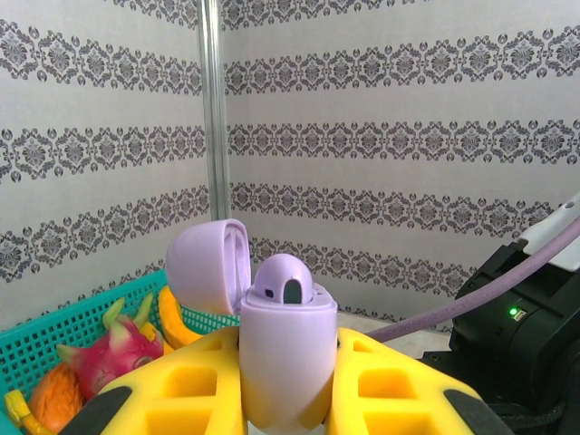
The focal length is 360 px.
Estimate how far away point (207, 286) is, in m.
0.078
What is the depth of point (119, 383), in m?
0.066
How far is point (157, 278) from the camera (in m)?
0.658
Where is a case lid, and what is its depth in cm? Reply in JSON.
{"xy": [208, 269], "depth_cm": 7.7}
